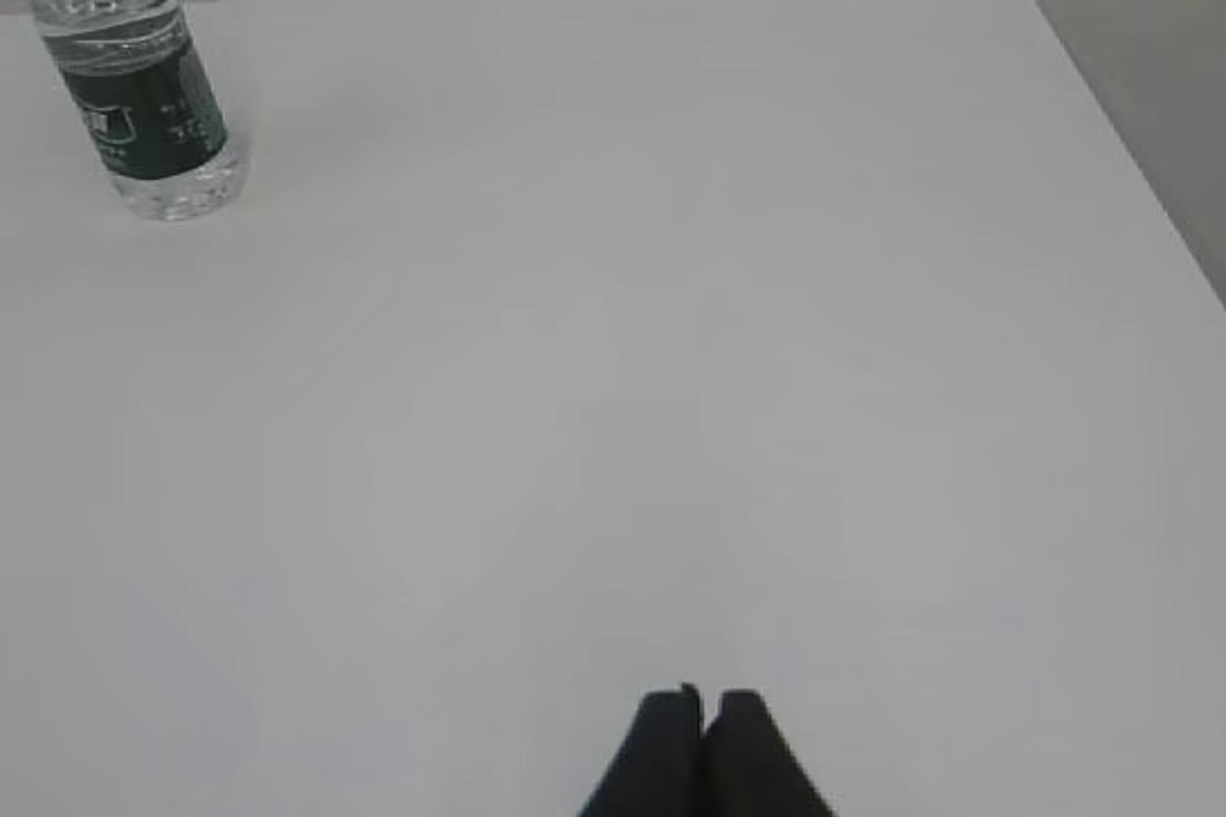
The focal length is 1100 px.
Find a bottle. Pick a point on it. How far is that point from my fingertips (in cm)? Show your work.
Where the fingertips would meet: at (693, 730), depth ~ 12.1 cm
Bottle: at (140, 109), depth ~ 50.2 cm
Forward = object depth - fingertip depth = 50.2 - 12.1 = 38.1 cm
Right of the fingertips ~ -25.3 cm
Down from the fingertips ~ -20.1 cm
Total distance = sqrt(forward**2 + right**2 + down**2) = sqrt(38.1**2 + (-25.3)**2 + (-20.1)**2) = 50.0 cm
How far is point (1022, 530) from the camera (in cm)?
42.4
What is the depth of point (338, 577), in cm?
41.3
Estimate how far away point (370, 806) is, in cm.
35.6
